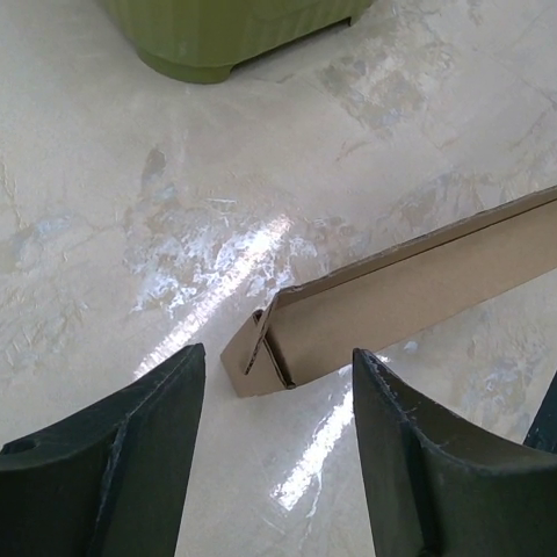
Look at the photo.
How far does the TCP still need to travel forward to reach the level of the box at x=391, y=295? 0.036 m
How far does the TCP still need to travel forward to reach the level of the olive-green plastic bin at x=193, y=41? 0.230 m
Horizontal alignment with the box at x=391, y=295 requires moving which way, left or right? right
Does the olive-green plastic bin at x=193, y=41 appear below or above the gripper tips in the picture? above
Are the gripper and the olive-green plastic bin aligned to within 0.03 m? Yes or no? no
